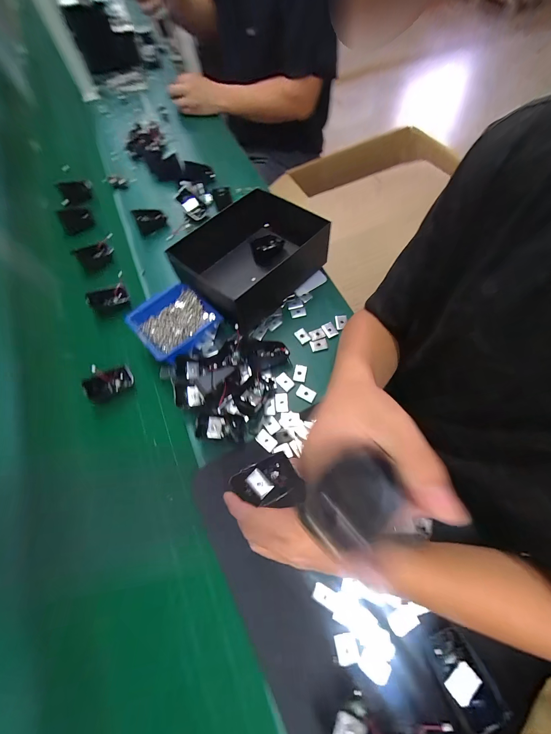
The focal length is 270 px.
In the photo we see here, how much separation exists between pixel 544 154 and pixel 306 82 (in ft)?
2.649

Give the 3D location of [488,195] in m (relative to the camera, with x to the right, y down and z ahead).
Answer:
(0.155, -0.125, 0.200)

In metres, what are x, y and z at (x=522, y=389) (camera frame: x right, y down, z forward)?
(0.188, 0.017, 0.209)

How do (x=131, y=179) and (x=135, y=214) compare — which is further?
(x=131, y=179)

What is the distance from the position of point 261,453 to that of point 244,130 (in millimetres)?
895

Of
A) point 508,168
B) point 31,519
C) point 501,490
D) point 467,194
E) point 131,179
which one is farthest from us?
point 131,179

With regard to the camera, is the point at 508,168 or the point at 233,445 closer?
the point at 508,168

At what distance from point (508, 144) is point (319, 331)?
0.325 meters

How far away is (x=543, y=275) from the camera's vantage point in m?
0.179

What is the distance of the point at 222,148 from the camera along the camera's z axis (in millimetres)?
793

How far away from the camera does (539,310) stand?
183 millimetres

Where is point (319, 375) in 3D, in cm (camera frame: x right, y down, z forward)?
(7.4, 1.4, 45.7)

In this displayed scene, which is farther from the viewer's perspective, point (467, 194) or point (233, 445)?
point (233, 445)

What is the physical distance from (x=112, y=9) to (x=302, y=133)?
753 millimetres

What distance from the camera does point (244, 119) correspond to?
2.538ft

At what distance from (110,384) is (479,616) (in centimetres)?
54.5

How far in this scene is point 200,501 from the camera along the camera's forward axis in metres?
0.405

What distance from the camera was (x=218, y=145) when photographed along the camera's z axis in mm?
781

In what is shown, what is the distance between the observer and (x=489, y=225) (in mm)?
203

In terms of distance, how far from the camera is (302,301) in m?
0.521

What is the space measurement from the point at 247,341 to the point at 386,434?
0.349 metres

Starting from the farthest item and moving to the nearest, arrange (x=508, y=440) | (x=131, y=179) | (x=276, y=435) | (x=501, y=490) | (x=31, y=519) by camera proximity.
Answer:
1. (x=131, y=179)
2. (x=31, y=519)
3. (x=276, y=435)
4. (x=501, y=490)
5. (x=508, y=440)

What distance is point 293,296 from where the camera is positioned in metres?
0.517
